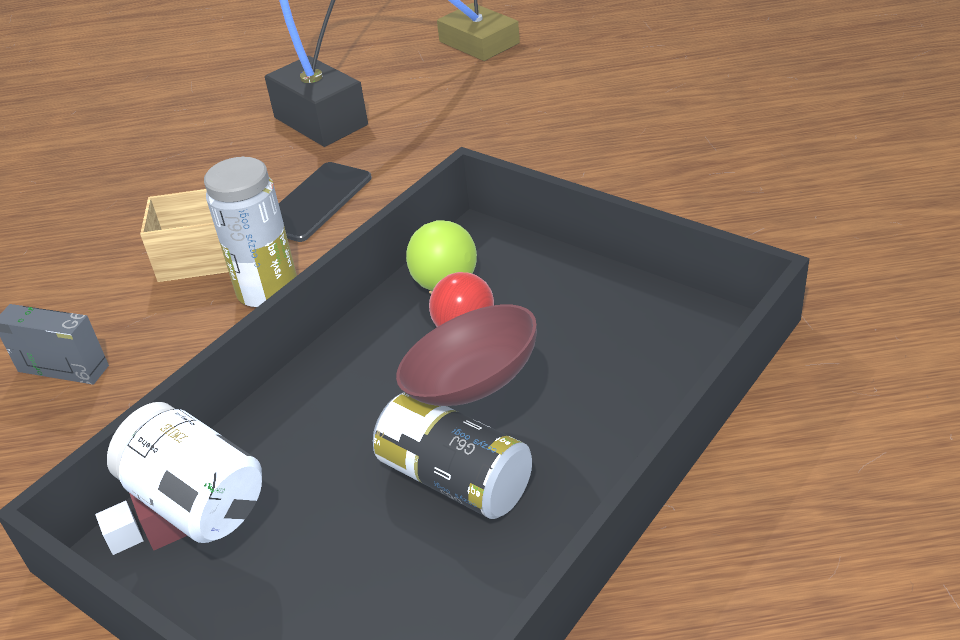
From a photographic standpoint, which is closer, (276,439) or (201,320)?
(276,439)

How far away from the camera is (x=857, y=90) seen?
1.33 metres

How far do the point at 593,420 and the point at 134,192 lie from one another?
0.68m

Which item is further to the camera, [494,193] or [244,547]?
[494,193]

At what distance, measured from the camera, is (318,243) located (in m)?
1.19

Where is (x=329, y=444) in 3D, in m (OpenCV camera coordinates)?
(-0.134, 0.111, 0.951)

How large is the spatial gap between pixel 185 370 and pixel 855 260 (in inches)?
26.08

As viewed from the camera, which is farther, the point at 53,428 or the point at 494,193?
the point at 494,193

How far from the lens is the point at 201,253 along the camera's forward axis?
1.14 m

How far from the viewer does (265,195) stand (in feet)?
3.39

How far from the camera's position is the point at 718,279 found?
1041 millimetres

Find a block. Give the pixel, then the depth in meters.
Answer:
(119, 527), 0.866 meters

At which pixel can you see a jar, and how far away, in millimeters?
(249, 228), 1038 millimeters

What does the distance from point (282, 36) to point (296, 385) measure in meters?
0.77

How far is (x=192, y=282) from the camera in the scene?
1.15 meters

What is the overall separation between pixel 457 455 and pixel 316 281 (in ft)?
0.90

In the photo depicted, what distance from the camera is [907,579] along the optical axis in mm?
798

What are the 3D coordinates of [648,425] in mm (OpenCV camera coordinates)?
(147, 92, 934)

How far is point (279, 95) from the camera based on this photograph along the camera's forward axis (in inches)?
53.59
